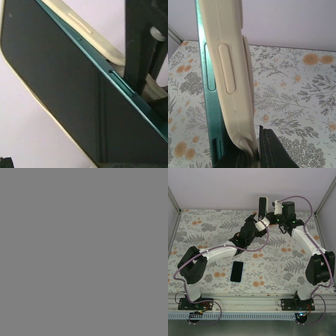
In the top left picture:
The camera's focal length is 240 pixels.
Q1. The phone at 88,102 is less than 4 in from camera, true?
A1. no

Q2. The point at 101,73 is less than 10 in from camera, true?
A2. yes

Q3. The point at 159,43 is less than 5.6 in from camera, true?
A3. yes

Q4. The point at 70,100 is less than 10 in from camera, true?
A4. yes

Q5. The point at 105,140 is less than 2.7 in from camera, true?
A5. no

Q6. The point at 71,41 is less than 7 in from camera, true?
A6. yes

